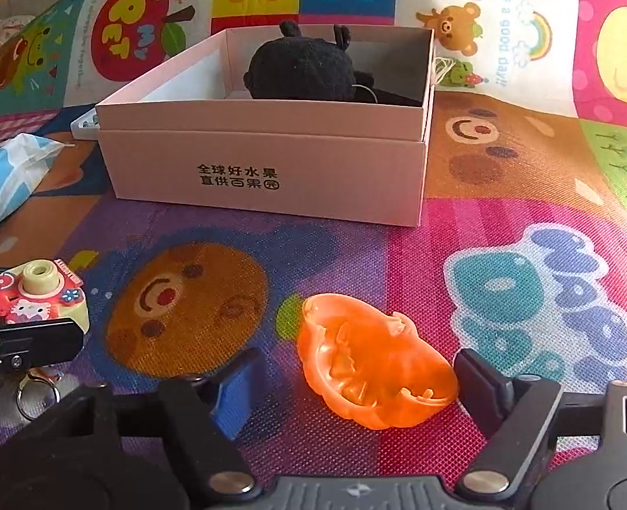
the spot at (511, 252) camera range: 20.3 cm
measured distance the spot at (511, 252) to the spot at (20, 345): 22.6 cm
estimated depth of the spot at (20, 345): 13.4 cm
